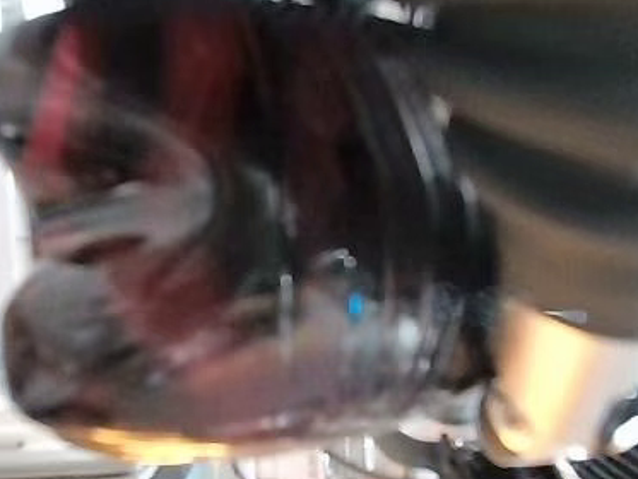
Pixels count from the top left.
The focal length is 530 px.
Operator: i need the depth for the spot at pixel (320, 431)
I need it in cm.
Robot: 11 centimetres
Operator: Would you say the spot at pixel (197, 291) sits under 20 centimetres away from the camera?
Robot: yes
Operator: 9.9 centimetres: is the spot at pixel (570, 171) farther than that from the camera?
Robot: no
